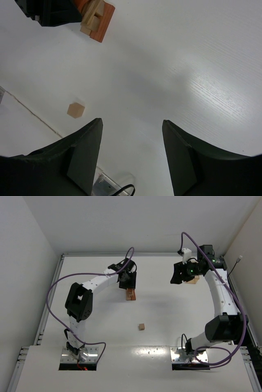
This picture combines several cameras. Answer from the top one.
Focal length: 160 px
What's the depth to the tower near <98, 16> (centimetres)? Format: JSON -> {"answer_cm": 37.9}
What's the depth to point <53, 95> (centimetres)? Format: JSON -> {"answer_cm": 47.2}
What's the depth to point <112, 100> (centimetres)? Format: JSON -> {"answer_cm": 42.1}
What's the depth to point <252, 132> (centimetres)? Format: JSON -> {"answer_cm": 33.9}
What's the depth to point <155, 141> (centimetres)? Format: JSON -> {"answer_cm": 40.3}
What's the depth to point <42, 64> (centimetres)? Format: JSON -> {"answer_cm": 46.8}
